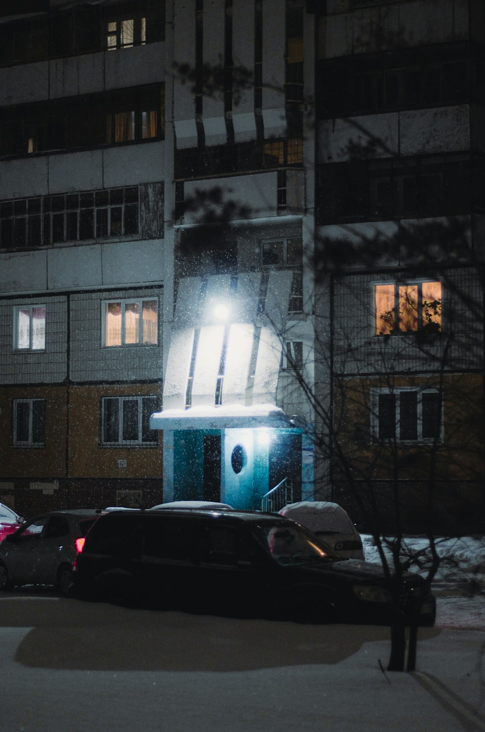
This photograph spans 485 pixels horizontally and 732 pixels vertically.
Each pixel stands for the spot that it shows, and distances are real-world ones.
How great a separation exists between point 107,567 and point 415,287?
1513 cm

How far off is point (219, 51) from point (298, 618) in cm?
2088

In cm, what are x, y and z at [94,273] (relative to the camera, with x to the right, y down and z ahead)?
(-439, -274, 3044)

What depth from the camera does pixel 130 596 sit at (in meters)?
12.7

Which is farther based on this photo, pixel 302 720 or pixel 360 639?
pixel 360 639

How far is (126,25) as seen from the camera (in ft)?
101

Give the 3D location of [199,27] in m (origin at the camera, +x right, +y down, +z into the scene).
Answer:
(-1.24, -9.66, 29.34)

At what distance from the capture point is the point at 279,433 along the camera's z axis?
1114 inches

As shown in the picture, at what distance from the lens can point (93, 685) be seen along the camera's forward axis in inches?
324

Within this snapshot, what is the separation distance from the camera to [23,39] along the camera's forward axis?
106 ft

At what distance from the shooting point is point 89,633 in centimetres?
1068

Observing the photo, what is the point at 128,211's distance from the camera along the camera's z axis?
30234 mm

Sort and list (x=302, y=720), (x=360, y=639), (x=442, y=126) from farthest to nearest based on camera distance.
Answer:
(x=442, y=126), (x=360, y=639), (x=302, y=720)

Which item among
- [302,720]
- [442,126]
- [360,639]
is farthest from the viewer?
[442,126]

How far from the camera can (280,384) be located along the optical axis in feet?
91.6

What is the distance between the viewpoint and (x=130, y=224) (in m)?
30.2

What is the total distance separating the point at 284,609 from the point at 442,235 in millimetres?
5200

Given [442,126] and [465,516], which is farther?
[442,126]

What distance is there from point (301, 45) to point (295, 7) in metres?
1.10

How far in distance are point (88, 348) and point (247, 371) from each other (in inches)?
231

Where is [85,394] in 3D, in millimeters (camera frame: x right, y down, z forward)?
(-4676, 843, 30531)

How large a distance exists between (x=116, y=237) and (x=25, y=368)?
4.97 metres

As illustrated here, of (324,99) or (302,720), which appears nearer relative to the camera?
(302,720)
